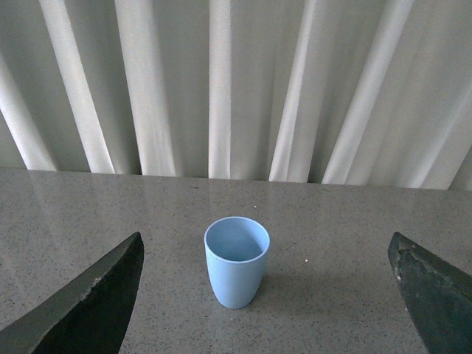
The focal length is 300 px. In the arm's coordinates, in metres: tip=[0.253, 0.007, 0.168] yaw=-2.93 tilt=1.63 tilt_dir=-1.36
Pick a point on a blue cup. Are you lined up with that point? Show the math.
Blue cup: at (237, 240)
Going straight down, the gripper lands: below the image
Offset right in the image ≈ -0.001 m
Offset up in the image ≈ 0.232 m
Image right, in the arm's axes = (cos(yaw), sin(yaw)) = (cos(-2.93), sin(-2.93)) = (-0.978, -0.210)
Image up, in the arm's axes = (-sin(yaw), cos(yaw)) = (0.210, -0.978)
Move = offset right × image right + offset up × image up = -0.001 × (-0.978, -0.210) + 0.232 × (0.210, -0.978) = (0.050, -0.227) m
Goal = tip + move = (0.253, 0.007) + (0.050, -0.227) = (0.303, -0.220) m
Length of the move = √(0.050² + (-0.227)²) = 0.232 m
Lined up (within 0.02 m)? 0.232 ≥ 0.02, so no
